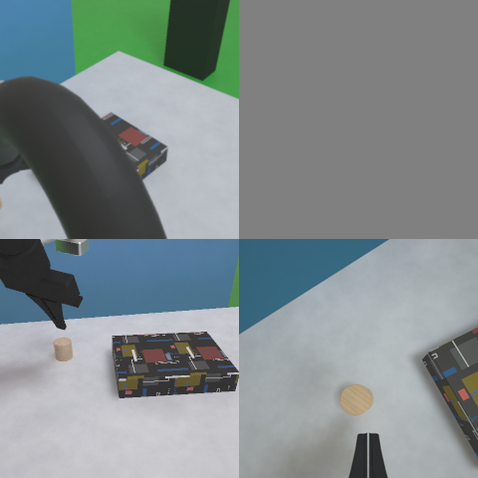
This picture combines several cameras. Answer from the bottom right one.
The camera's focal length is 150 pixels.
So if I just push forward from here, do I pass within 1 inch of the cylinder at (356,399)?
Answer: yes
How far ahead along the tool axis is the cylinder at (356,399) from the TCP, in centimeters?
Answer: 6.0
